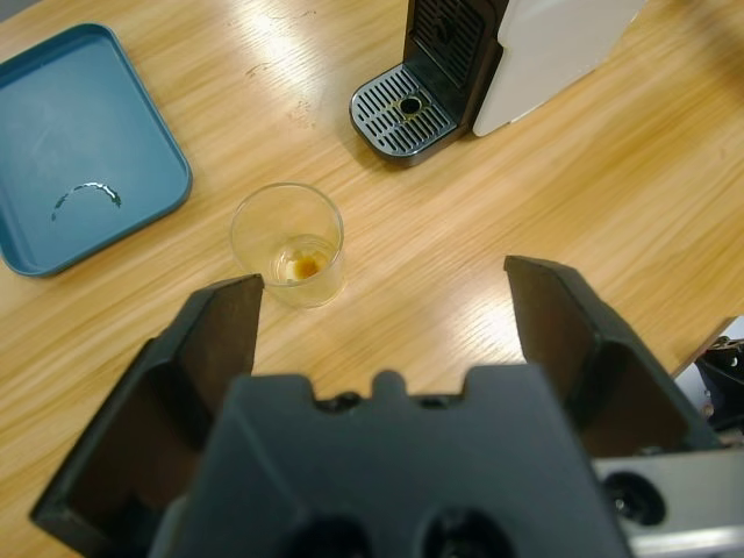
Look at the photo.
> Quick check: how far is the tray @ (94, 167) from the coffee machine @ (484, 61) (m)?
0.341 m
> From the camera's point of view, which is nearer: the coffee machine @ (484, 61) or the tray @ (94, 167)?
the coffee machine
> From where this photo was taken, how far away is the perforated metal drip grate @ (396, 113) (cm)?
30.9 cm
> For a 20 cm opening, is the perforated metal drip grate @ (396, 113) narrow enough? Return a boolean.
true
